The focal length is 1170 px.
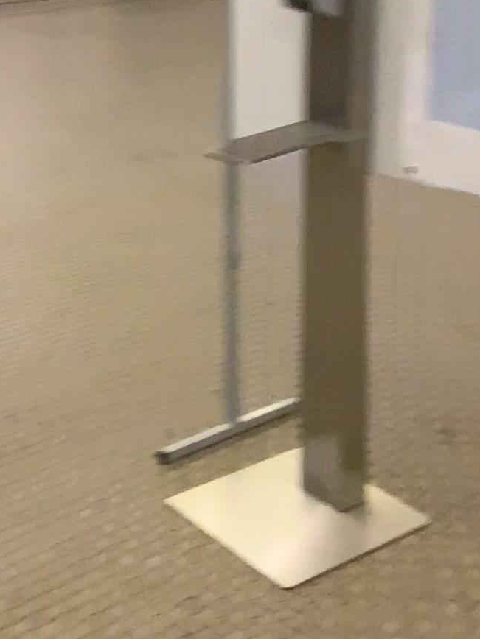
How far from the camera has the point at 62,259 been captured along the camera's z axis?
4.00 metres

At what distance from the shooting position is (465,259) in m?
4.03

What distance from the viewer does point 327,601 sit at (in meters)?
2.26

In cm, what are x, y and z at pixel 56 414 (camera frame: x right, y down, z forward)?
(-46, 24, 298)

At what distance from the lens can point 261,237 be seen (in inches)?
168

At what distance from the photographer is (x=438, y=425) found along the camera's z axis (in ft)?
9.57

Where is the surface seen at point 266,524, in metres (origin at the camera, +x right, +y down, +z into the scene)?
(0.05, 0.42, 2.49)

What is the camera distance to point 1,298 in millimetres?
3682

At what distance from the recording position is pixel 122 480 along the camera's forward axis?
8.78 feet

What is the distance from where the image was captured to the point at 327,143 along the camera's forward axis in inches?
88.0

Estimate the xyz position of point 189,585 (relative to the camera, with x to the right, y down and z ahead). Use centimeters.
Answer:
(-10, 51, 232)

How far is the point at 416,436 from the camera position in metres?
2.86
